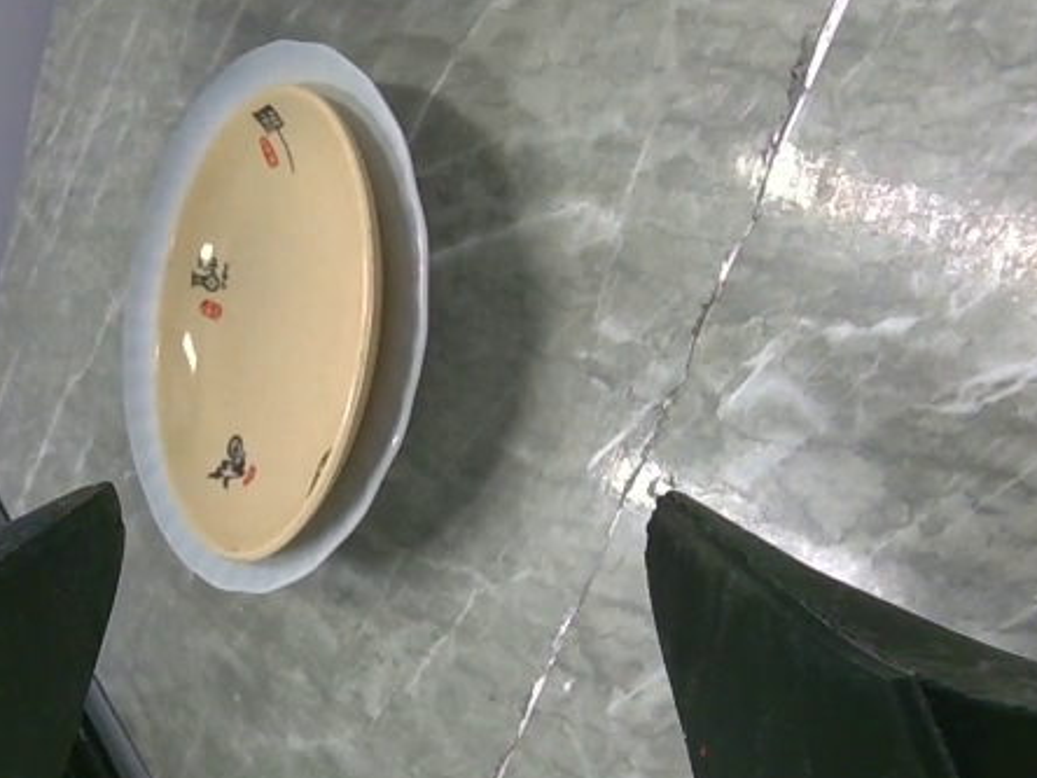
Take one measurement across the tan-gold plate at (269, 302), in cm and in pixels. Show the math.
Real size ≈ 14.6 cm
Opposite edges: (251, 560), (285, 87)
Size in the image = sqrt((285 - 251)^2 + (560 - 87)^2) = 474 px
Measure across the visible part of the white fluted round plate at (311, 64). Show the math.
Real size ≈ 17.5 cm
Opposite edges: (267, 590), (284, 44)
Size in the image = sqrt((284 - 267)^2 + (590 - 44)^2) = 546 px
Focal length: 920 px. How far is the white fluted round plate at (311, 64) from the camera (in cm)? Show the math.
Distance from the camera = focal length * real size / size in the image = 920 * 17.5 / 546 = 29.5 cm
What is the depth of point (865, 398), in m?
0.192
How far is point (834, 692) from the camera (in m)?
0.082
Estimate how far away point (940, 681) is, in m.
0.073
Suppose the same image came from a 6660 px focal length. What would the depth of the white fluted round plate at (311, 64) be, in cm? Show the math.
Distance from the camera = focal length * real size / size in the image = 6660 * 17.5 / 546 = 213.5 cm
